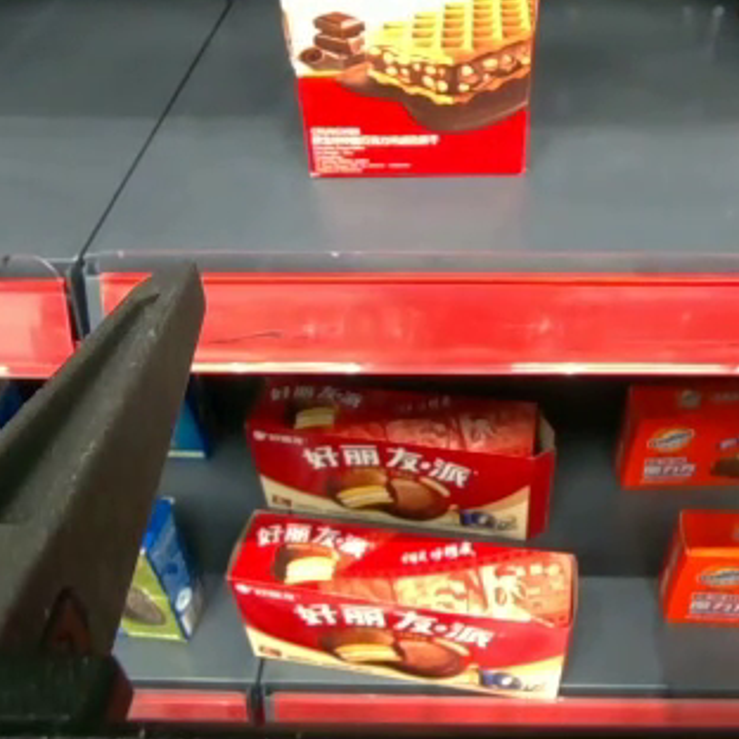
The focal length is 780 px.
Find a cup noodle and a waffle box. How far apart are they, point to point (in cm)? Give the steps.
Cup noodle: at (432, 460), depth ≈ 60.7 cm
Waffle box: at (368, 600), depth ≈ 51.4 cm
Offset across the image ≈ 8.6 cm
Depth offset = 60.7 - 51.4 = 9.3 cm
Distance = √(offset across the image² + depth offset²) = √(8.6² + 9.3²) = 12.7 cm
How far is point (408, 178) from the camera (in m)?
0.342
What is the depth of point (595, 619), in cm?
60.9
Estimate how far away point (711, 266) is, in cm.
30.1
